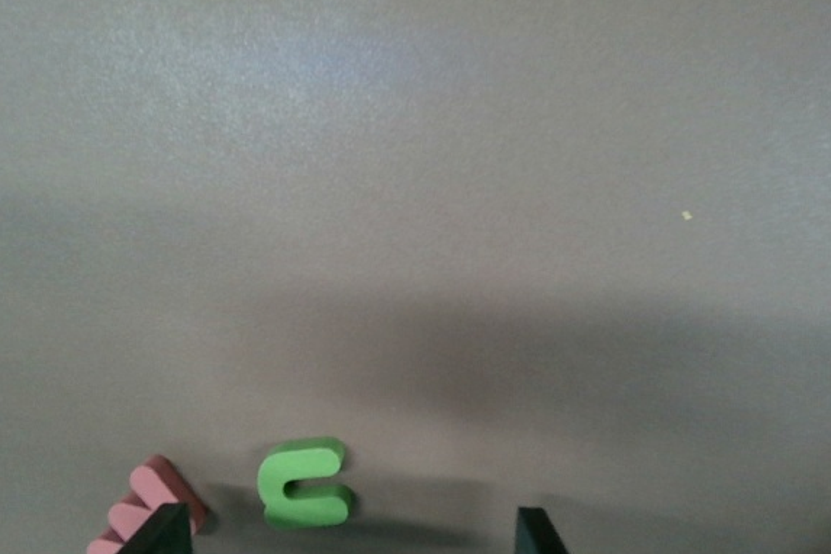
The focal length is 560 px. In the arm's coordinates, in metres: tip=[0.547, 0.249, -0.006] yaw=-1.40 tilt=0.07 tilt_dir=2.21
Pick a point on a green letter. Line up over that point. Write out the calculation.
Green letter: at (312, 459)
Going straight down, the gripper lands at: (358, 521)
Gap right in the image ≈ -0.011 m
Gap up in the image ≈ 0.023 m
Image right, in the arm's axes = (cos(yaw), sin(yaw)) = (cos(-1.40), sin(-1.40)) = (0.170, -0.985)
Image up, in the arm's axes = (-sin(yaw), cos(yaw)) = (0.985, 0.170)
Move = gap right * image right + gap up * image up = -0.011 * (0.170, -0.985) + 0.023 * (0.985, 0.170) = (0.021, 0.015) m
New position = tip + move = (0.547, 0.249) + (0.021, 0.015) = (0.568, 0.264) m
Distance to move = sqrt(0.021^2 + 0.015^2) = 0.026 m
Lined up to begin with (within 0.02 m)? 0.026 >= 0.02, so no
